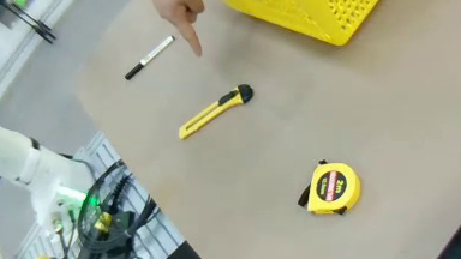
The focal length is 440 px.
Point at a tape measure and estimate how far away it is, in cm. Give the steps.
Position in the image: (331, 186)
Edges: (321, 214), (347, 164)
Apparent span = √((347 - 321)² + (214 - 164)²) = 56 px
Physical span ≈ 6.6 cm
Distance = focal length · physical span / apparent span = 440 · 6.6 / 56 = 51.9 cm
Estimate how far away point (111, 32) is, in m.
1.049
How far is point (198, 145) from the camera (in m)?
0.683
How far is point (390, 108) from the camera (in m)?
0.533
